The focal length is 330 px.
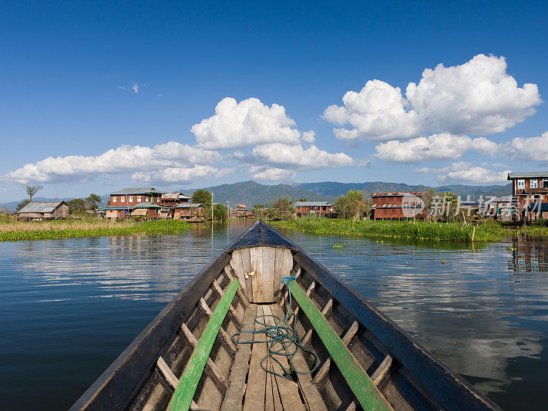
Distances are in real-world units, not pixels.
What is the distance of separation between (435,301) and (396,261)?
255 inches

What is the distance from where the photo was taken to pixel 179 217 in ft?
221

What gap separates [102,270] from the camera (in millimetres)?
12666

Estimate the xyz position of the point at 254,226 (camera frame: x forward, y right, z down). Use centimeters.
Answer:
(1277, -75, 81)

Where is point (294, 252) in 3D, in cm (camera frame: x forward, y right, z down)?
(682, 41, 97)

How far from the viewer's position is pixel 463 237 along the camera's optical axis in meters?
25.0

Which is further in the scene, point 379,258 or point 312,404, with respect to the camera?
point 379,258

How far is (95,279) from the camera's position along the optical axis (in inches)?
428

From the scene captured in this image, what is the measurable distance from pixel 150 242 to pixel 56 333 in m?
19.5

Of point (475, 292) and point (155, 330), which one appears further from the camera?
point (475, 292)

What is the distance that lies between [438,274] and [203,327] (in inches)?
420

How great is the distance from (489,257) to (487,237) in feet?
32.5

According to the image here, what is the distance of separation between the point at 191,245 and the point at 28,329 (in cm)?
1645

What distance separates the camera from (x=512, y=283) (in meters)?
10.8

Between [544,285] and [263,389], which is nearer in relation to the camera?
[263,389]

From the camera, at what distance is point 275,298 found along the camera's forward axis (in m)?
6.58

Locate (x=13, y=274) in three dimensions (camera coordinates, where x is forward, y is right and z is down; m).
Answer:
(11.57, -9.30, 2.46)

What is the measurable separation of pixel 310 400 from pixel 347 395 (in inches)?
16.8

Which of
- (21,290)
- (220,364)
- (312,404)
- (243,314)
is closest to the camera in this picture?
(312,404)

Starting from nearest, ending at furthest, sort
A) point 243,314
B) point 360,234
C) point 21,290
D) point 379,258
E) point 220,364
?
1. point 220,364
2. point 243,314
3. point 21,290
4. point 379,258
5. point 360,234

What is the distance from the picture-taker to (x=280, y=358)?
413 centimetres

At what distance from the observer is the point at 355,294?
3658mm

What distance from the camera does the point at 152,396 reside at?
2.36 meters
